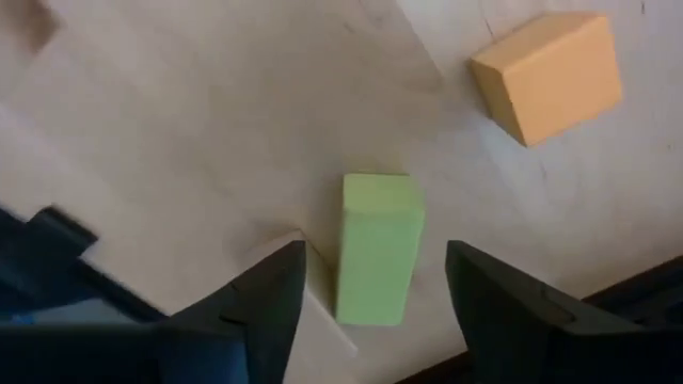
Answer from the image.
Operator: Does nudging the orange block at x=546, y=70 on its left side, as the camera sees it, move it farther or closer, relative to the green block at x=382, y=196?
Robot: farther
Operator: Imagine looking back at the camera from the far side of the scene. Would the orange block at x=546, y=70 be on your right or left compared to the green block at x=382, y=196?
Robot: left
